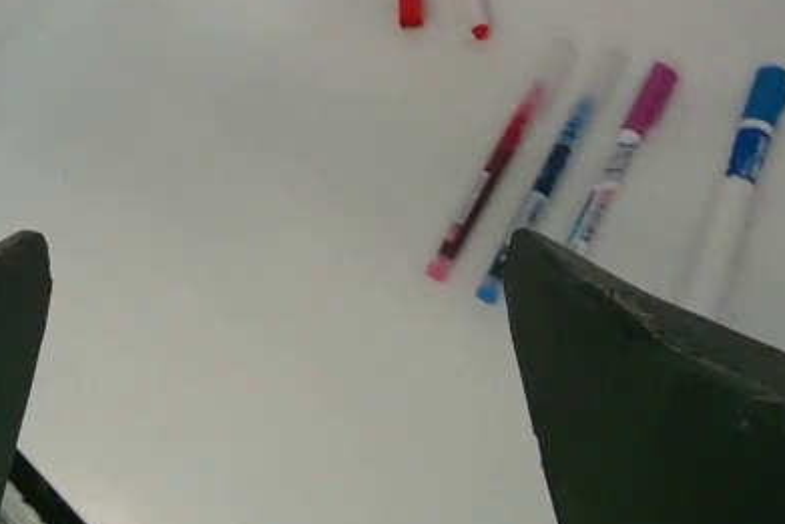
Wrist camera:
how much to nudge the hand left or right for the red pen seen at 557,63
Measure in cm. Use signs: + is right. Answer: 14.6
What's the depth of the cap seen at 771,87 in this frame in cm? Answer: 36.5
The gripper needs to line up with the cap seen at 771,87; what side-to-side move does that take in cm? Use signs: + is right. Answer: 23.1
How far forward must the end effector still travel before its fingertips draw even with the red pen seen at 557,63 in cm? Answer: 21.2
